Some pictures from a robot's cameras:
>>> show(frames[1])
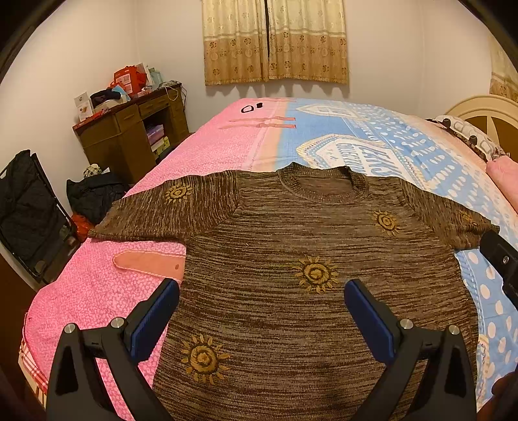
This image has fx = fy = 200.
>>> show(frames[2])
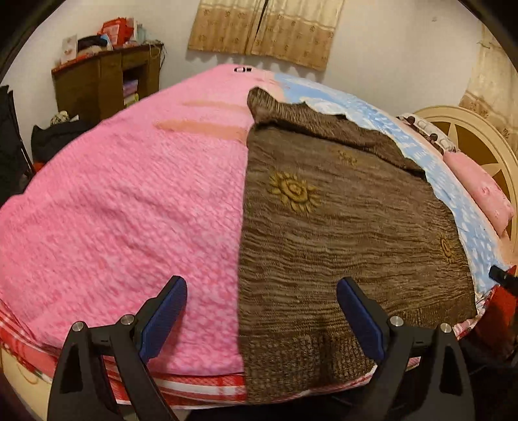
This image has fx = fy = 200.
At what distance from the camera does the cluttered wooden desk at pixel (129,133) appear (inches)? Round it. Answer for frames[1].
The z-distance from the camera to the cluttered wooden desk at pixel (129,133) is 45 in.
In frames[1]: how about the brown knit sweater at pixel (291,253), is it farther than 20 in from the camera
No
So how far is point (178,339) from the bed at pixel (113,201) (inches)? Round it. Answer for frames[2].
The real-world distance between point (178,339) and the bed at pixel (113,201) is approximately 4 in.
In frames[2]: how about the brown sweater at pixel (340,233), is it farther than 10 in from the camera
No
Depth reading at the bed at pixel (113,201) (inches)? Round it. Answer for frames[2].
The bed at pixel (113,201) appears at a camera distance of 5 in.
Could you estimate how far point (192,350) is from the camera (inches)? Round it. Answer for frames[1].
Looking through the camera, point (192,350) is about 6 in away.
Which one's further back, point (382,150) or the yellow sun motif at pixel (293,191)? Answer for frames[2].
Out of point (382,150) and the yellow sun motif at pixel (293,191), the one further from the camera is point (382,150).
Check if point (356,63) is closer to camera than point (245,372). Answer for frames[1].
No
